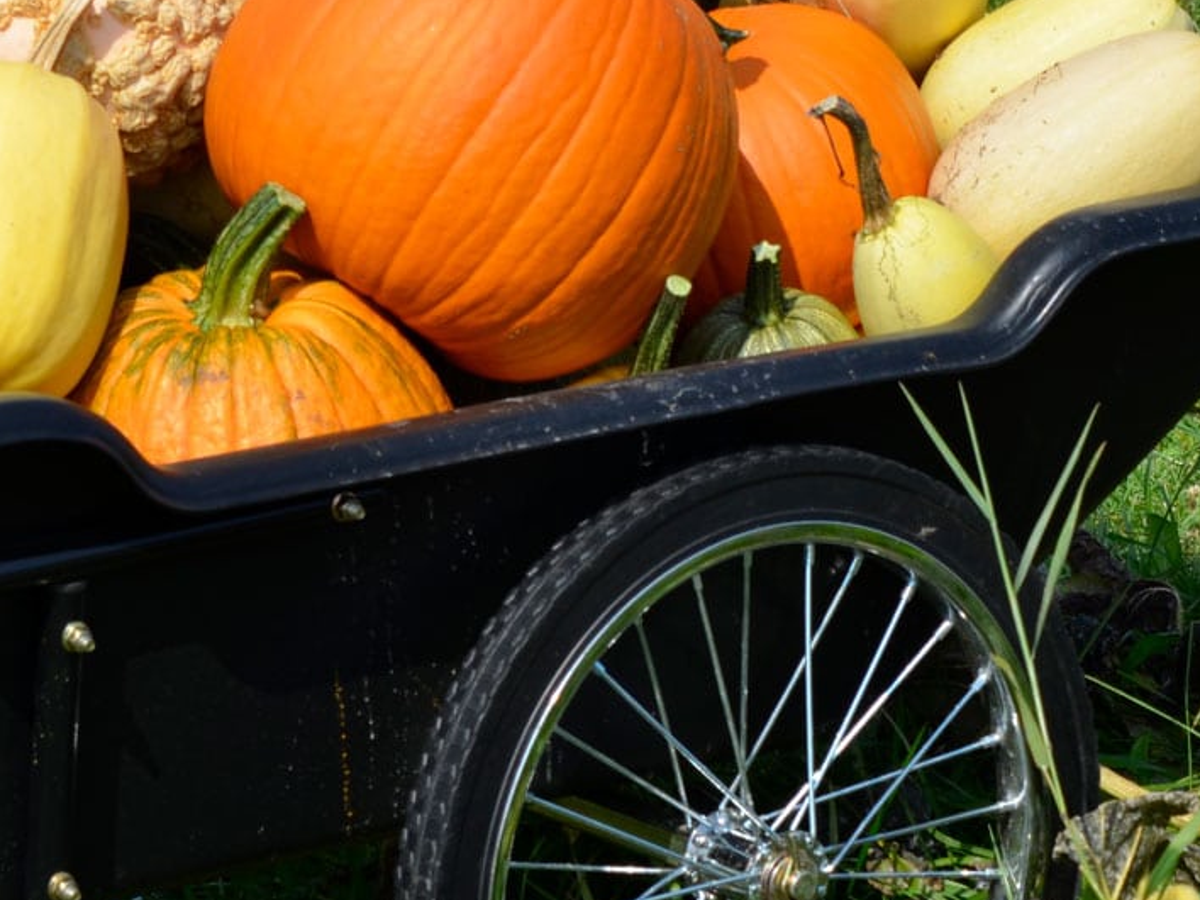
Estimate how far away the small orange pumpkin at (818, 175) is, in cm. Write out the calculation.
Edges: (814, 7), (814, 294)
Real size ≈ 27.0 cm
Size in the image = 294 − 7 = 287 px
Focal length ≈ 2580 px
Distance = focal length × real size ÷ size in the image = 2580 × 27.0 ÷ 287 = 242.7 cm
